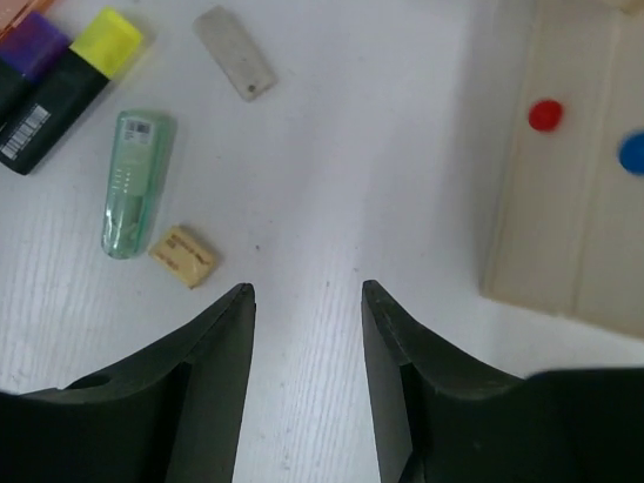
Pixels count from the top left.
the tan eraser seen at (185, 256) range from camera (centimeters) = 27
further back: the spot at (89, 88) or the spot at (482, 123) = spot at (482, 123)
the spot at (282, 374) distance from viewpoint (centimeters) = 29
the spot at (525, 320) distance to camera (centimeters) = 31
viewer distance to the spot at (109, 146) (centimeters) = 27
